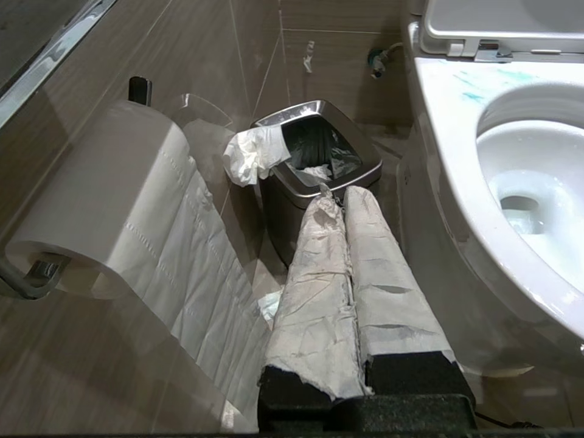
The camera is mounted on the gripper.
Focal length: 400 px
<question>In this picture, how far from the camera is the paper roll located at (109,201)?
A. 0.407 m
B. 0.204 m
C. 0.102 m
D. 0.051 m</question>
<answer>B</answer>
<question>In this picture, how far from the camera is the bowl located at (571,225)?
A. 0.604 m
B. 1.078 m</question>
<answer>A</answer>
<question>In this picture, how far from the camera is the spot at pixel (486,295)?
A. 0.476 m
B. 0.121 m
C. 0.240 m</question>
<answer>A</answer>
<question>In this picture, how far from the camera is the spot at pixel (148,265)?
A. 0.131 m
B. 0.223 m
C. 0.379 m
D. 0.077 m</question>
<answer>B</answer>
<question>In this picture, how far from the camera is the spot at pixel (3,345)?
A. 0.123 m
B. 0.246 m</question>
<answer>B</answer>
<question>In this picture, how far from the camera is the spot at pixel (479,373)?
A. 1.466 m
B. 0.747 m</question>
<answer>B</answer>
